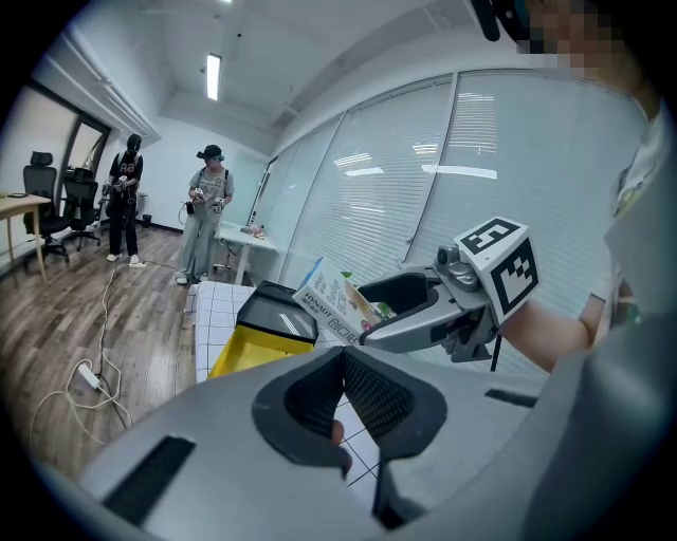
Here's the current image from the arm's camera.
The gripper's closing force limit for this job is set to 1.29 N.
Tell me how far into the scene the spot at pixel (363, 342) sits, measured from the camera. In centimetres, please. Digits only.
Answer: 12.4
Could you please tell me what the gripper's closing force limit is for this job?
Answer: 1.29 N
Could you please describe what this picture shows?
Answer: The picture shows a fisheye view of a bright room with a wooden floor, where grey grippers are near a printed box and a yellow and black container on a checked cloth, with people standing in the background.
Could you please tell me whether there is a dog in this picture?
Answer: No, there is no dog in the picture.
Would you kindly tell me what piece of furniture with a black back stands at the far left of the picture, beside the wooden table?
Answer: It is a black office chair.
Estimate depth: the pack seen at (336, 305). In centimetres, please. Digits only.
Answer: 14.6
